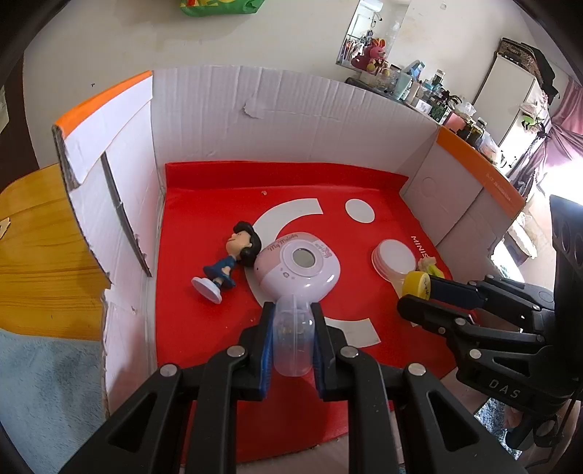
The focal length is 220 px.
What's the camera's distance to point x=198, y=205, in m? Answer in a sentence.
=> In this image, the depth of point x=198, y=205 is roughly 0.167m.
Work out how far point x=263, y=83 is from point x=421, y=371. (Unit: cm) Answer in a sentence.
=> A straight line from point x=263, y=83 to point x=421, y=371 would be 19.0cm long.
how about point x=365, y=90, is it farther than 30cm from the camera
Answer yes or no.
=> no
